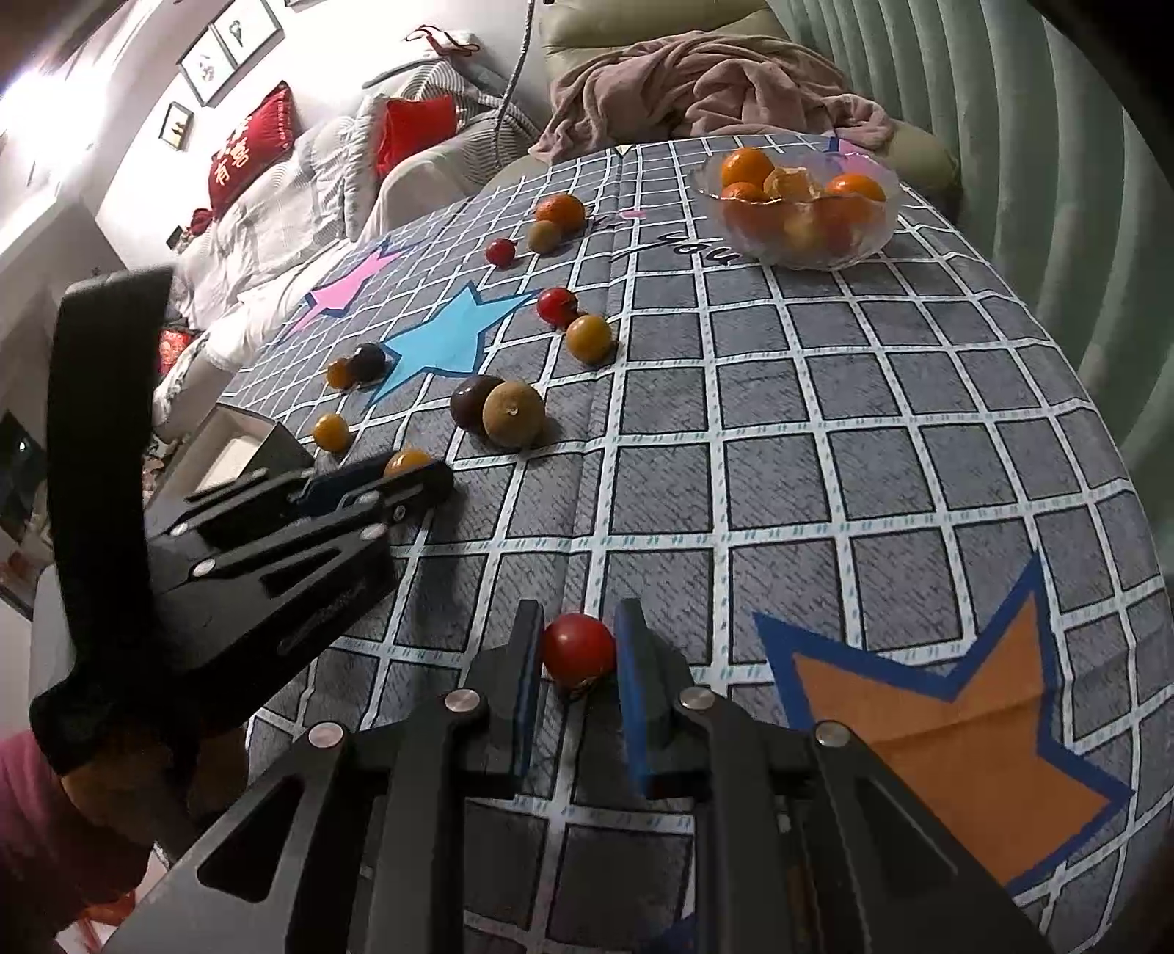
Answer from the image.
Operator: Mirror the photo across its vertical centre line. From the small round red tomato-like fruit at (499, 253), which way is the orange star at (915, 717) now, left or right?
A) right
B) left
Robot: B
Operator: Someone ordered these by distance from the lens, farthest first: the blue star at (446, 346), then the tan round fruit at (511, 415). Is that correct or wrong?
A) wrong
B) correct
Robot: B
Operator: If the blue star at (446, 346) tows the orange star at (915, 717) behind it, which way is the pair heading in the image, left or right?
A) right
B) left
Robot: B
